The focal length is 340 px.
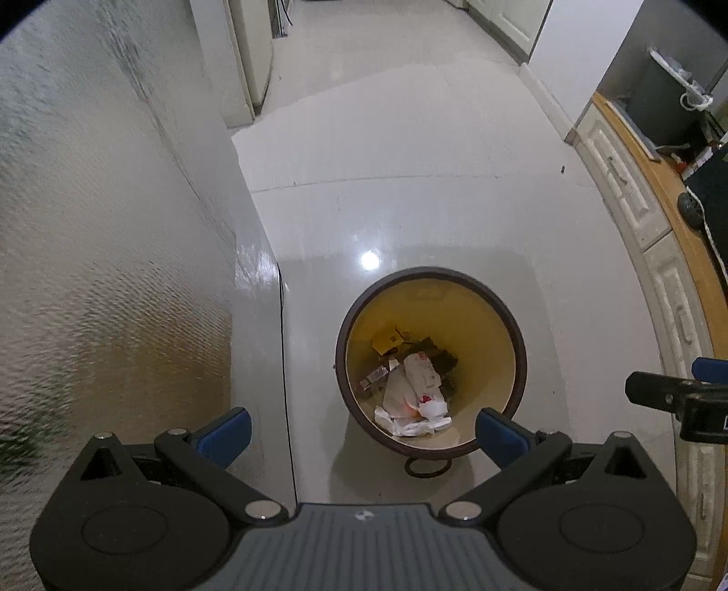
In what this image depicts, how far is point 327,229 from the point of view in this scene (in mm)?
746

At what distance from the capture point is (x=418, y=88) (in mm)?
935

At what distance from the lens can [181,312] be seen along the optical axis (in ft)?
0.679

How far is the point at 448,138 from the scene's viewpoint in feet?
2.810

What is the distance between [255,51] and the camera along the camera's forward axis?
716 millimetres

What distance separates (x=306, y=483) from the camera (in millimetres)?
591

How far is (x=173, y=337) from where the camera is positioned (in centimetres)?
19.3

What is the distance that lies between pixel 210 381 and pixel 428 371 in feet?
1.386

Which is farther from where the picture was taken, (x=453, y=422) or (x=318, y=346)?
(x=318, y=346)

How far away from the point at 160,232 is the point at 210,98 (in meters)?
0.190

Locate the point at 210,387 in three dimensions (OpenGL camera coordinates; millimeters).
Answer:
(-119, -43, -245)

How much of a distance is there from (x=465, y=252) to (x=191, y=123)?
0.647 meters

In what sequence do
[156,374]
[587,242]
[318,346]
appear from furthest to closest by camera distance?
[587,242] > [318,346] > [156,374]

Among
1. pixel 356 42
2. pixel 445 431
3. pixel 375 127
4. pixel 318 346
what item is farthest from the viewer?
pixel 356 42

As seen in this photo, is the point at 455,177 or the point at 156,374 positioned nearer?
the point at 156,374

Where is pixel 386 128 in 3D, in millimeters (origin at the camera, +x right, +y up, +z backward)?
(69, 589, -857)

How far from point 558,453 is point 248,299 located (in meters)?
0.363

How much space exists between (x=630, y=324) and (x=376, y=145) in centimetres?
85.4

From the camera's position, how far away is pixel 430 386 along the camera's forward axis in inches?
23.19

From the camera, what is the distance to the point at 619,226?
2.591ft

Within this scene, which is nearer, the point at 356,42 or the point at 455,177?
the point at 455,177

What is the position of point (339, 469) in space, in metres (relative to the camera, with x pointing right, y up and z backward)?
(-0.045, -0.258, -0.602)

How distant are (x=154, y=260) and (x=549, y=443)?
21.3 cm
